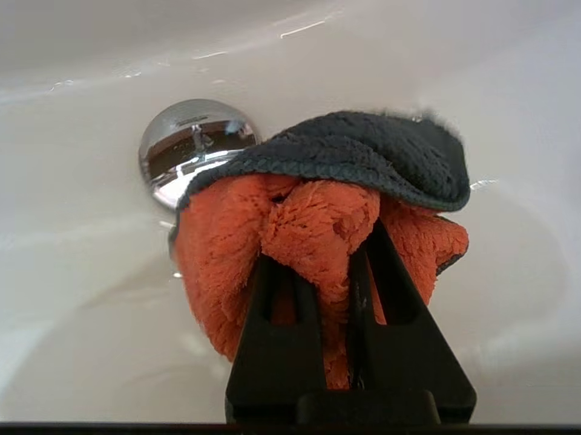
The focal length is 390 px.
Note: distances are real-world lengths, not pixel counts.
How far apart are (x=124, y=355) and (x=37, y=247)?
0.088 metres

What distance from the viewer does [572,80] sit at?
243 mm

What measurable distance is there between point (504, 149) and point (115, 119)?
9.93 inches

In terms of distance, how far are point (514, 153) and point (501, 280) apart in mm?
80

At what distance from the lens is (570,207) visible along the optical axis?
0.790 ft

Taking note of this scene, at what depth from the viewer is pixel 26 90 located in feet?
0.829

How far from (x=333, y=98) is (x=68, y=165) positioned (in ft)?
0.589

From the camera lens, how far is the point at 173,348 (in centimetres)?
22.9

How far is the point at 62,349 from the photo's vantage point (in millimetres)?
226

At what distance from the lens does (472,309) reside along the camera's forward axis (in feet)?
0.772

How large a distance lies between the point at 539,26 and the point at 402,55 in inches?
3.33

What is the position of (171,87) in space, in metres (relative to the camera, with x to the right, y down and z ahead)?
(-0.079, -0.087, 0.263)

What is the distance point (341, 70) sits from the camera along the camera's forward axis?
0.265 meters

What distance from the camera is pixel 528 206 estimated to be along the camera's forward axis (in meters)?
0.243

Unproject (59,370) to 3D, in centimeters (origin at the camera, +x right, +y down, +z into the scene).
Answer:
(-13.3, 8.9, 22.3)

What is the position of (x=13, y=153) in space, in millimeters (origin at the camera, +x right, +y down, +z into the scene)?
(-180, -42, 253)

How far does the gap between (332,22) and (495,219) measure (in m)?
0.168

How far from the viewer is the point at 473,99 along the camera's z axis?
0.256m
